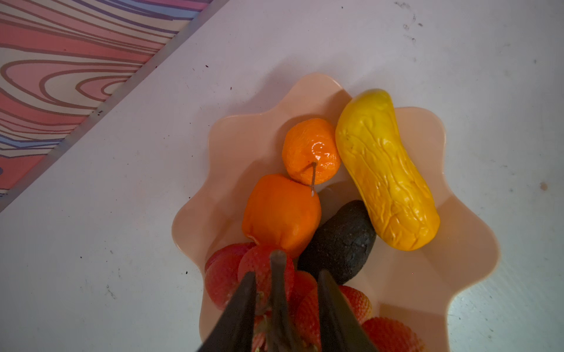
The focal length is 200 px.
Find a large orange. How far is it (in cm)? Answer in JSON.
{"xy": [283, 210], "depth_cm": 16.5}
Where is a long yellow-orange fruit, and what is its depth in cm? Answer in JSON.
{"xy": [396, 194], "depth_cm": 14.2}
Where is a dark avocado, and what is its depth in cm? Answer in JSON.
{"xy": [339, 247], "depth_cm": 17.3}
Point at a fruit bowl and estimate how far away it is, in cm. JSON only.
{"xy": [410, 284], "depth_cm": 17.4}
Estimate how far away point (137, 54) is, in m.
0.290
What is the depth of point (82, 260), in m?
0.283
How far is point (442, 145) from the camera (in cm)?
15.3
